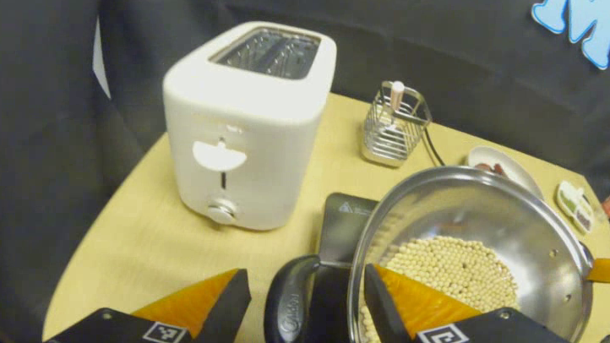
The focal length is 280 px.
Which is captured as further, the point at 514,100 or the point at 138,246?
the point at 514,100

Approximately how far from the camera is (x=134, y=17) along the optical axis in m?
0.453

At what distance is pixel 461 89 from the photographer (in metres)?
0.530

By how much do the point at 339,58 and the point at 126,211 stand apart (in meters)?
0.501

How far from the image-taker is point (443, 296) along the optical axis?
10.7 cm

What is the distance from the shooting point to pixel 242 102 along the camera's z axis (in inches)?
7.05

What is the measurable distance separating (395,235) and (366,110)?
1.265ft

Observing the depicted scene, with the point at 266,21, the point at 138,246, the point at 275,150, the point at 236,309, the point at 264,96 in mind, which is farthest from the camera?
the point at 266,21

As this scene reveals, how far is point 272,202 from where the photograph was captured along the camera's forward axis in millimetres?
252

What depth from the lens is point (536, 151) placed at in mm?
625

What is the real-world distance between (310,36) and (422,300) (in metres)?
0.341

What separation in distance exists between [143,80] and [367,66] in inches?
22.62

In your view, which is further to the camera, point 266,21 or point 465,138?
point 465,138

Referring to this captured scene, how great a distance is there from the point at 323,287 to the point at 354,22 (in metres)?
0.515

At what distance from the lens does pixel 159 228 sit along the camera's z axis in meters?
0.266

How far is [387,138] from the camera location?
1.263 feet

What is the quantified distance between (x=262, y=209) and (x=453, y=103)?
1.791 ft

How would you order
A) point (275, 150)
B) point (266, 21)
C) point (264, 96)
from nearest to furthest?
1. point (264, 96)
2. point (275, 150)
3. point (266, 21)

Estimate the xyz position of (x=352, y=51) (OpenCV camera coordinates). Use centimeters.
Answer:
(9.9, -28.0, 50.3)

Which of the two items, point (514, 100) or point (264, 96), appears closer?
point (264, 96)

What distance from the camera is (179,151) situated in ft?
0.720

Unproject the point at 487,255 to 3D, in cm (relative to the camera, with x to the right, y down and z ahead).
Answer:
(19.8, 11.2, 23.6)

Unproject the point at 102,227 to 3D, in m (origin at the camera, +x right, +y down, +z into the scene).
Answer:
(-0.234, 0.082, 0.244)
